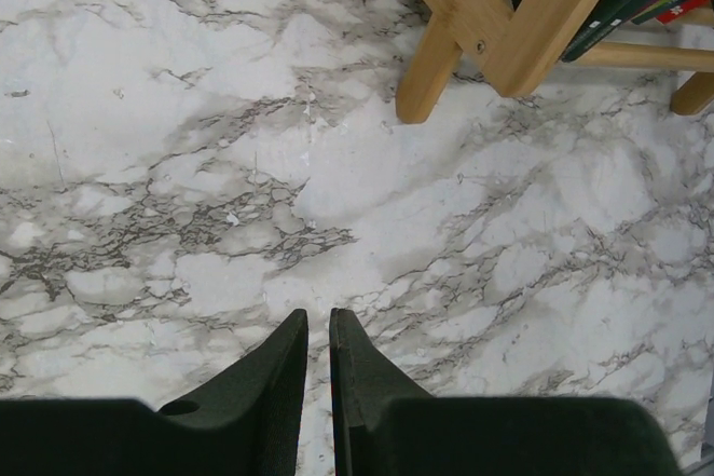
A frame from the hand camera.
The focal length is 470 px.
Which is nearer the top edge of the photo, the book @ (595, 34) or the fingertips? The book @ (595, 34) is nearer the top of the photo than the fingertips.
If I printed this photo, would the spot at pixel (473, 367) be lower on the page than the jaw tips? Yes.
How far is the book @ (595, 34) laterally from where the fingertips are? From here, 0.140 metres to the right.
